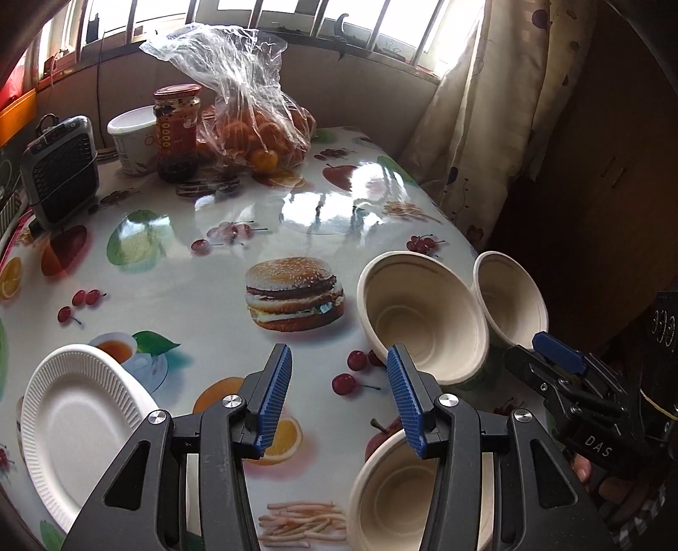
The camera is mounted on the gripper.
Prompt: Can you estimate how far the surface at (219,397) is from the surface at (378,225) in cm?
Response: The surface at (378,225) and the surface at (219,397) are 27.9 centimetres apart.

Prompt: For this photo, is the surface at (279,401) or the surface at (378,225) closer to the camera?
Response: Between the surface at (279,401) and the surface at (378,225), the one more in the foreground is the surface at (279,401).

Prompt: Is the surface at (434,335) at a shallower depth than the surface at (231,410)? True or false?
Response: false

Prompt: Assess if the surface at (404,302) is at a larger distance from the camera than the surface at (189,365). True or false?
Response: true

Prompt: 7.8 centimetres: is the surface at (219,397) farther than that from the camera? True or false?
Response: true

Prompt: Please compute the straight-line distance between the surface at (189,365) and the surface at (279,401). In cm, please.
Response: distance from the surface at (189,365) to the surface at (279,401) is roughly 12.7 centimetres

